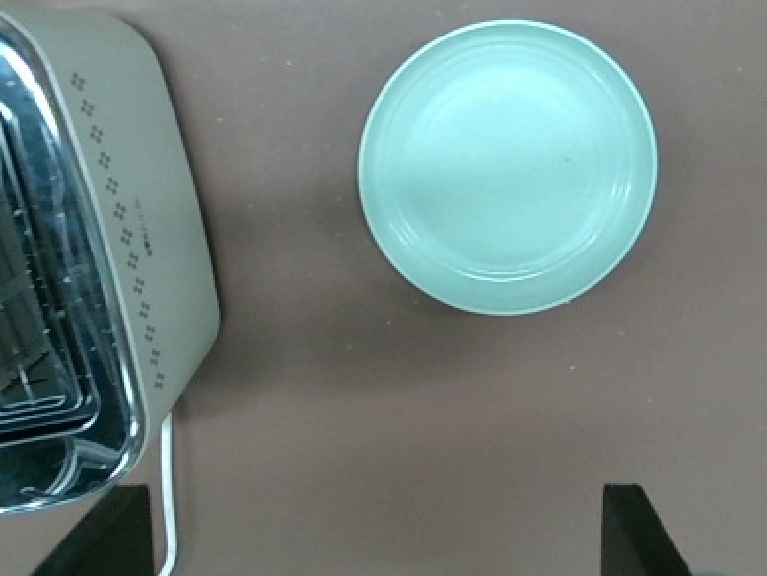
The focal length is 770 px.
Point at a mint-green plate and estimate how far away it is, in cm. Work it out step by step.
Pixel: (507, 143)
Edge pixels: (359, 167), (655, 167)
Span in the image = 655 - 359 = 296 px
Physical span ~ 19.8 cm
Distance from the camera = focal length * physical span / span in the image = 770 * 19.8 / 296 = 51.5 cm
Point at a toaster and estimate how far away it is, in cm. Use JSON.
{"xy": [16, 133], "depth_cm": 33.6}
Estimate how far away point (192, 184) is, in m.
0.506
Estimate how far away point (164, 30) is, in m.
0.505
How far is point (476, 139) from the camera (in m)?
0.520
